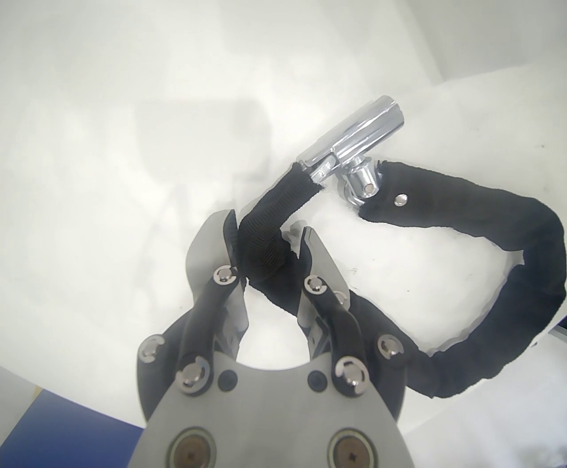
**Question:** how much behind the spot at (248, 374) is the spot at (113, 272)
In cm, please. A rough figure will do. Format: JSON
**Answer:** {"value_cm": 8}

**Question:** how much behind the spot at (242, 255) is the spot at (67, 273)
In cm, please. A rough figure will do. Format: JSON
**Answer:** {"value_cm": 3}

**Question:** What's the depth to the spot at (333, 230)? In cm, please. A rough figure will do. Format: JSON
**Answer:** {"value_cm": 14}

**Question:** Determine the distance from the spot at (67, 273) to the spot at (248, 374). In cm, please. A rough figure will do. Format: JSON
**Answer:** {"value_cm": 16}

**Question:** How long would a straight line from the spot at (113, 272) to the spot at (443, 51) be? In cm, please. A rough figure will do. Format: JSON
**Answer:** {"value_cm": 23}

